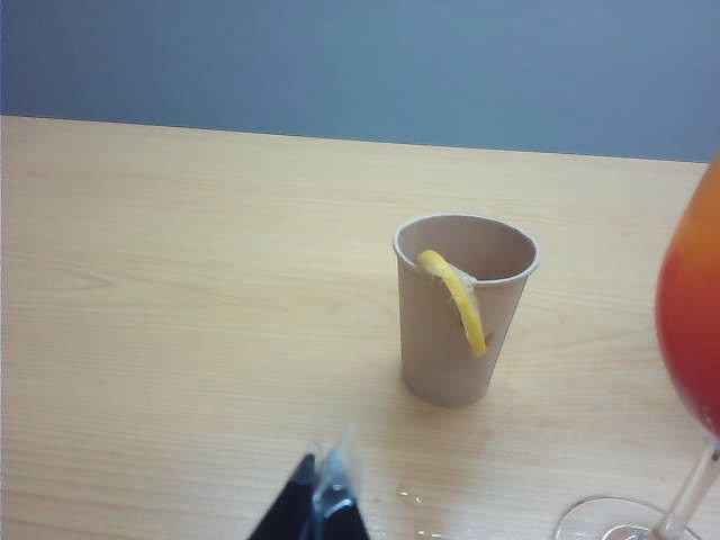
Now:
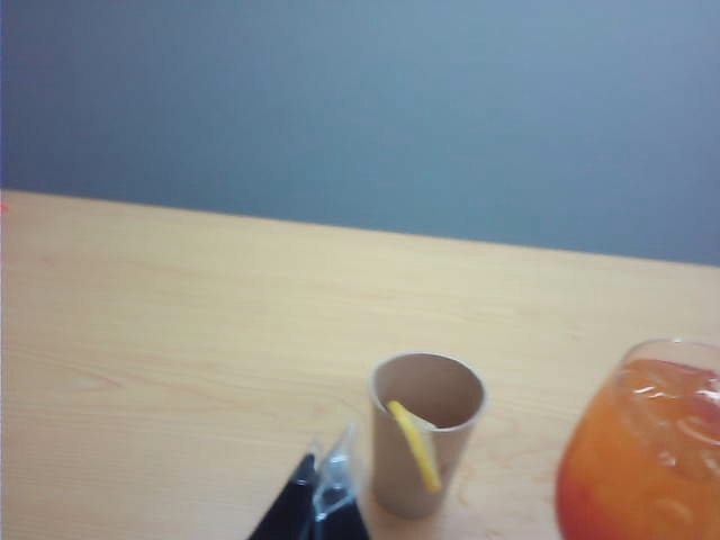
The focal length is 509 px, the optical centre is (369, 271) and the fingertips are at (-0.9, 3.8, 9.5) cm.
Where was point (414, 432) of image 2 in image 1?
[453, 275]
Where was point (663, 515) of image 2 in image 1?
out of view
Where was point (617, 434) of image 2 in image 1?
out of view
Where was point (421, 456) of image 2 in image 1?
[463, 302]
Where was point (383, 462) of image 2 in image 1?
[413, 338]
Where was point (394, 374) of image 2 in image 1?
[424, 233]
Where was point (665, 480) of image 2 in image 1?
out of view
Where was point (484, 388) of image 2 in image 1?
[535, 246]
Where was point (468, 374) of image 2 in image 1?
[515, 232]
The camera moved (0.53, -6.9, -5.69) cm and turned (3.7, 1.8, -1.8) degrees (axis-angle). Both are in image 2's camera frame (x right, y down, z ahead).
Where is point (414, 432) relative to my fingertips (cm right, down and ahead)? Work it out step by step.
Same point in image 1: (453, 275)
Lens distortion: small
Without the rotation = (453, 275) rotated by (-3.7, -1.8, 1.8) degrees = (436, 310)
Disparity in y = 310 − 432 = -122 px
Pixels from centre = 310 − 271 = 39 px
Depth = (focal length × move down − pixels from centre × move ahead) / disparity = (509 × (-6.9) − 39 × (-5.69)) / (-122) = (-3512.1 − (-221.91)) / (-122) = -3290.19 / (-122) = 27.0 cm
Right of the camera = (x − centre x) × depth / focal length = (414 − 369) × 27.0 / 509 = 2.4 cm
Down from the camera = (y − centre y) × depth / focal length = (432 − 271) × 27.0 / 509 = 8.5 cm
Offset = (right, down, depth) − fingertips = (2.4, 8.5, 27.0) − (-0.9, 3.8, 9.5) = (3.3, 4.7, 17.5) cm
Between the fingers? no
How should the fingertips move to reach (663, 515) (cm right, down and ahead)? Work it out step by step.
Same point in image 1: out of view, so can't triangulate
Estimated depth ≈ 18.1 cm
Right of the camera = (x − centre x) × depth / focal length = (663 − 369) × 18.1 / 509 = 10.5 cm
Down from the camera = (y − centre y) × depth / focal length = (515 − 271) × 18.1 / 509 = 8.7 cm
Offset = (right, down, depth) − fingertips = (10.5, 8.7, 18.1) − (-0.9, 3.8, 9.5) = (11.4, 4.9, 8.6) cm
Between the fingers? no
